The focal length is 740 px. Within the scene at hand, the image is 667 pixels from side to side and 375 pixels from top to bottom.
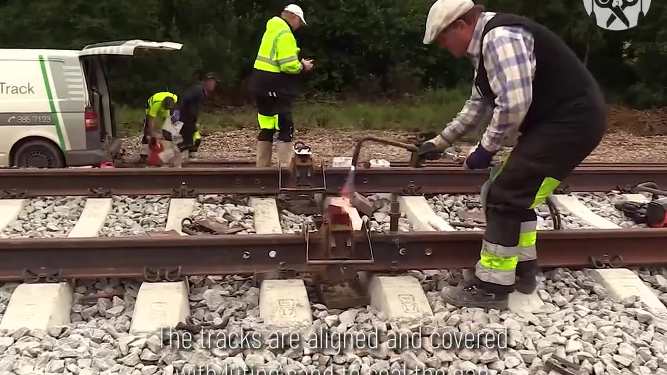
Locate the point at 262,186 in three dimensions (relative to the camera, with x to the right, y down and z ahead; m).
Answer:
(-0.65, -0.01, 6.73)

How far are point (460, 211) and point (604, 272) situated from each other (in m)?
1.95

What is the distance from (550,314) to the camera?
13.2 ft

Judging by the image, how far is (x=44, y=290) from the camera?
13.3 feet

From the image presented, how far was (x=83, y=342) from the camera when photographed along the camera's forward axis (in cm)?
356

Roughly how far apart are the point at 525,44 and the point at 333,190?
3.20 meters

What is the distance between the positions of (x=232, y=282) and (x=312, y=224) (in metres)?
1.47

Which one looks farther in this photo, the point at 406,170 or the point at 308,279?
the point at 406,170

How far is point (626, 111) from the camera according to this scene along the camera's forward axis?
54.2 ft

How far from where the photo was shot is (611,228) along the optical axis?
5.38 m

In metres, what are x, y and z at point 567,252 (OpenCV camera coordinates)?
(1.47, 0.41, 4.62)

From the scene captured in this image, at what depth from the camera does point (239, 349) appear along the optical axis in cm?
354

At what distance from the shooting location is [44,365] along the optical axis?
11.0ft

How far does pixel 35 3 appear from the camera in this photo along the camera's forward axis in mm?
16984

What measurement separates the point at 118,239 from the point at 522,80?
242 cm

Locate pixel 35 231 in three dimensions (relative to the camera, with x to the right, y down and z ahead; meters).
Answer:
(-2.27, 0.34, 5.63)

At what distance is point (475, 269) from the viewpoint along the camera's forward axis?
4.37 meters

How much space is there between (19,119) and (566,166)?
6910 mm

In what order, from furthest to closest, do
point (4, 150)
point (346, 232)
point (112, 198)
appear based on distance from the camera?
point (4, 150)
point (112, 198)
point (346, 232)

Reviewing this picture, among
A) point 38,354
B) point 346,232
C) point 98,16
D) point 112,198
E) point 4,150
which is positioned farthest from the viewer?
point 98,16

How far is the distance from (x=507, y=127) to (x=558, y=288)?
125 cm

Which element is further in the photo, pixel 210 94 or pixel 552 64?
pixel 210 94
